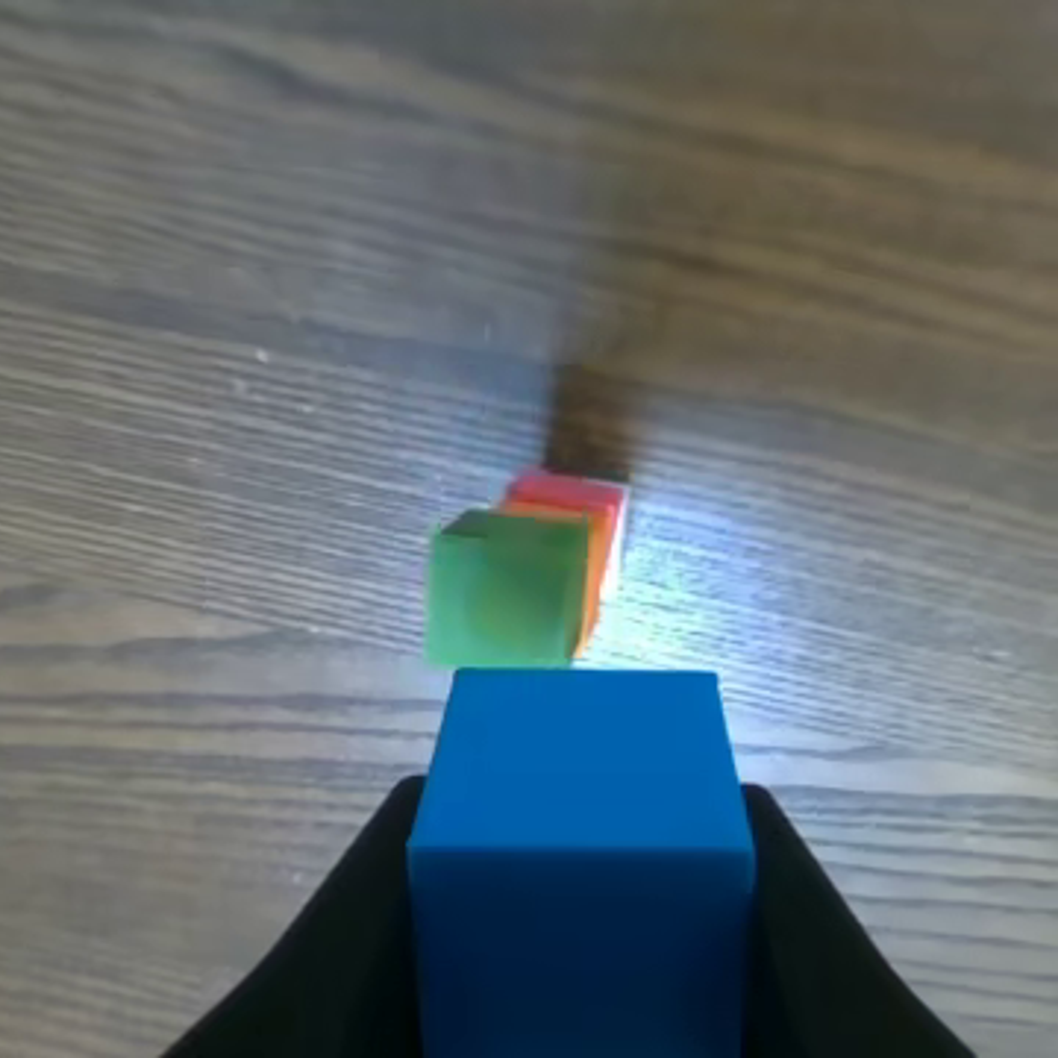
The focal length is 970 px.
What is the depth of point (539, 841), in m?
0.073
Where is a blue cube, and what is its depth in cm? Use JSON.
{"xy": [577, 850], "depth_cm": 7.2}
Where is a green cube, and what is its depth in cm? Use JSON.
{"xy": [506, 583], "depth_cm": 17.5}
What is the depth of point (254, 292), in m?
0.270
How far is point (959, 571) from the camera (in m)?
0.264
